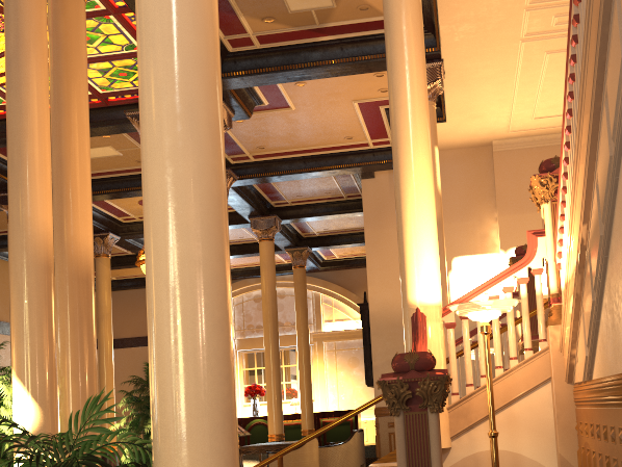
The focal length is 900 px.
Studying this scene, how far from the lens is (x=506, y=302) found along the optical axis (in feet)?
22.3

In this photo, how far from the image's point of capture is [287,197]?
2059 centimetres

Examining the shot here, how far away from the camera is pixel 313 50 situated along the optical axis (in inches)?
490

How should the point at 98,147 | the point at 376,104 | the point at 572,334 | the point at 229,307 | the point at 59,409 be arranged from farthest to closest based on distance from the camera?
the point at 98,147, the point at 376,104, the point at 59,409, the point at 572,334, the point at 229,307

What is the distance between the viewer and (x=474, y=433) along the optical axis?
756cm

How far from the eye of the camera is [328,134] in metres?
16.3

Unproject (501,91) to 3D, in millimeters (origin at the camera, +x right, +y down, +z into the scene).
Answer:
(3114, -2311, 15007)

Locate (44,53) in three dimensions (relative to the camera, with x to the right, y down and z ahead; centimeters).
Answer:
(-227, -150, 800)

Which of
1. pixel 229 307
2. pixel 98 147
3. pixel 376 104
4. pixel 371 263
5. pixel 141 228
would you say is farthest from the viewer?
pixel 141 228

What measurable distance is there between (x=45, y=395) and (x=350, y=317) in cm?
2196

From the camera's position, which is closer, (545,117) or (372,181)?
(545,117)

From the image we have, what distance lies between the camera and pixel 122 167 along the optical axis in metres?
17.6

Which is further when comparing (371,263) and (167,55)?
(371,263)

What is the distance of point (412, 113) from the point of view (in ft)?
26.4

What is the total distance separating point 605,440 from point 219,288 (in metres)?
3.25

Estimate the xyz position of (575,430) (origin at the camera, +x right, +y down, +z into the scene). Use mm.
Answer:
(2215, 1619, 7248)

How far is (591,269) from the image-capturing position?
5897 millimetres

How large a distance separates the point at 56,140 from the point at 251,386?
18.5 metres

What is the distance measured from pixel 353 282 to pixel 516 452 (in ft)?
71.7

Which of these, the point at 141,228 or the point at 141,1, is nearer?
the point at 141,1

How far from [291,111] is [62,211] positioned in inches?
280

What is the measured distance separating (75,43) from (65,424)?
140 inches

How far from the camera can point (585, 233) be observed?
19.6 feet
